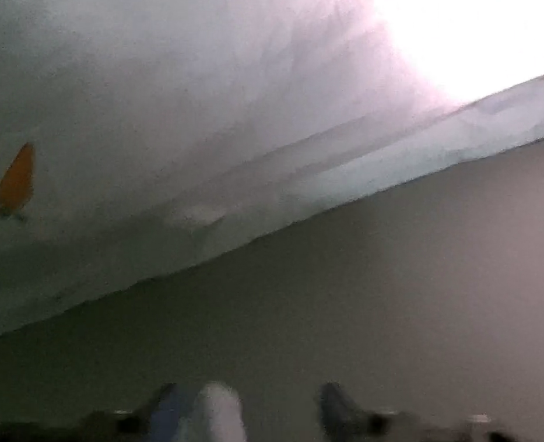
(1) please estimate depth for point (281, 166)
A) 48.6cm B) 34.6cm
Solution: B) 34.6cm
(2) Could you estimate how far point (169, 346) is from the camera?
A) 35.2cm B) 56.8cm C) 91.7cm D) 21.8cm
Solution: A) 35.2cm
(3) Need the closer of point (4, 59) and point (134, 309) to the camera.
A) point (134, 309) B) point (4, 59)
Solution: B) point (4, 59)
(4) How much extra distance from the camera does point (231, 166) have compared with point (290, 11)?
A) 10.5cm B) 7.0cm
Solution: B) 7.0cm
(5) distance from camera to point (406, 73)?
A) 43.9cm B) 30.3cm
Solution: B) 30.3cm
